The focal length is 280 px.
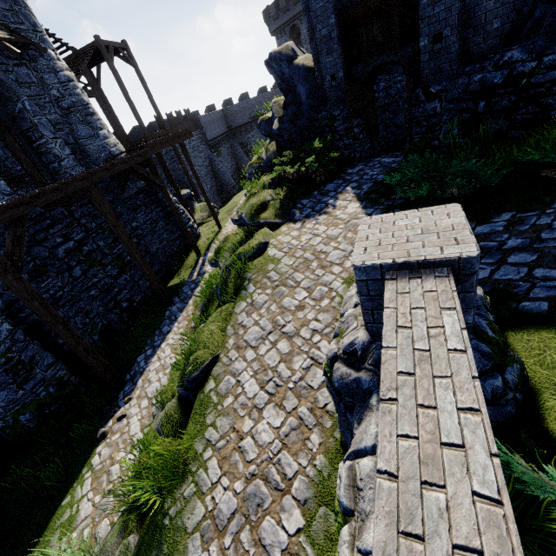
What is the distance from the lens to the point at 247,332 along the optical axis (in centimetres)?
636

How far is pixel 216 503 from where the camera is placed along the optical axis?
4.27 meters

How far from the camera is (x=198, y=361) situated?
610 centimetres

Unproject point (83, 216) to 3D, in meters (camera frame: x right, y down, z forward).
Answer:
(-8.22, -2.59, 11.77)

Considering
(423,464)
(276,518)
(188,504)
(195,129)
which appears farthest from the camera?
(195,129)

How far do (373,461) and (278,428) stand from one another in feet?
8.91

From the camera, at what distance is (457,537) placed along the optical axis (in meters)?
1.06

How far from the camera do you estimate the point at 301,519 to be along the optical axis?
3.78m

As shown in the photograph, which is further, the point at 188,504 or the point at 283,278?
the point at 283,278

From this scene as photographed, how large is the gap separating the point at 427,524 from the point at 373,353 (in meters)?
1.77

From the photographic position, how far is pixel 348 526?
86.2 inches

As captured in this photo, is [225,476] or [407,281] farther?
[225,476]

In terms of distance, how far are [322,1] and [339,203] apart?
6.61 m

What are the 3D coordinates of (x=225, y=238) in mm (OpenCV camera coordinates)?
(-2123, -1596, 11227)

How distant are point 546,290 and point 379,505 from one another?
347 cm

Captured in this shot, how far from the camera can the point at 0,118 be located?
10.5 m

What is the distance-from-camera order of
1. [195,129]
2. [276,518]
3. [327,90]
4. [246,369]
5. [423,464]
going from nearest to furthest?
[423,464]
[276,518]
[246,369]
[327,90]
[195,129]

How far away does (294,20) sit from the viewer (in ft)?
131

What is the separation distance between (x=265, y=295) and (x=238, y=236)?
4.53 meters

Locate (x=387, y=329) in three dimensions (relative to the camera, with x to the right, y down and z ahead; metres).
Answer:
(0.78, 0.36, 1.96)

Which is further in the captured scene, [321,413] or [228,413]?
[228,413]

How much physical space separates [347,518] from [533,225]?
15.6 feet

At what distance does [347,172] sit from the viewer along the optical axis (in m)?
10.2
